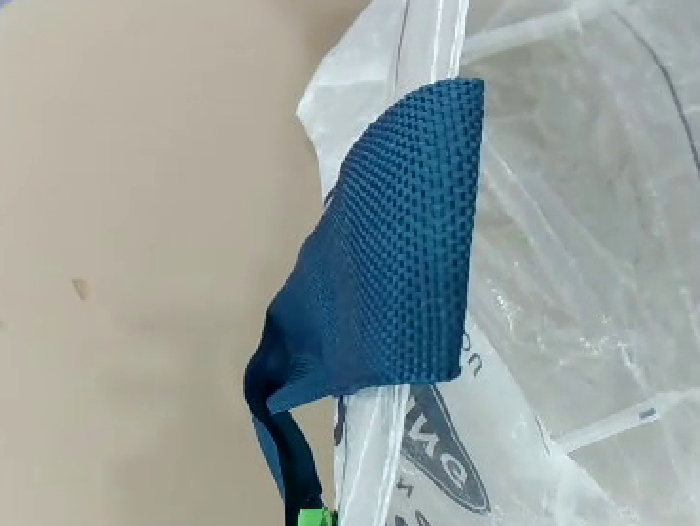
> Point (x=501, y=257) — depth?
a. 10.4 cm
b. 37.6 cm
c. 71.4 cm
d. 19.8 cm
b
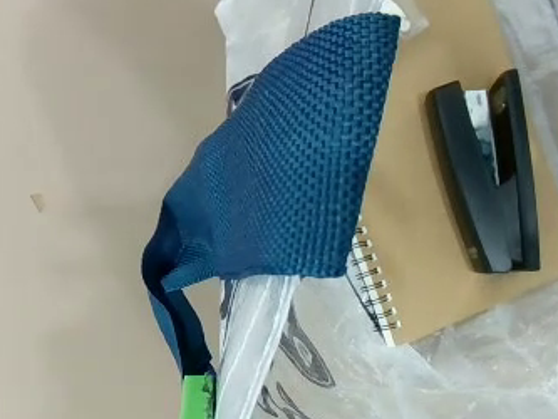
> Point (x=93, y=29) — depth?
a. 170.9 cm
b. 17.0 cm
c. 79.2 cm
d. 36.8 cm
d
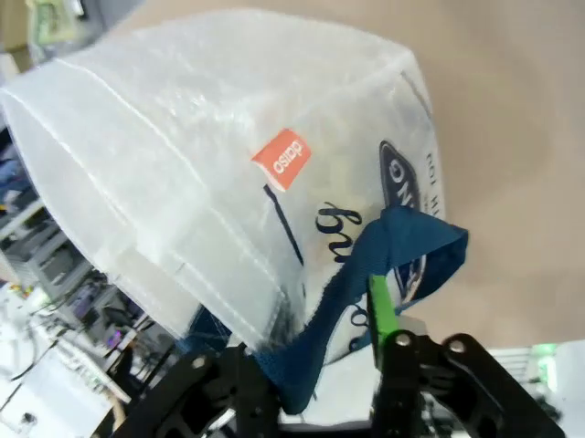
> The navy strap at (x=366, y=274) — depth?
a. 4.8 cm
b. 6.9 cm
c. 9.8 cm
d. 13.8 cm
d
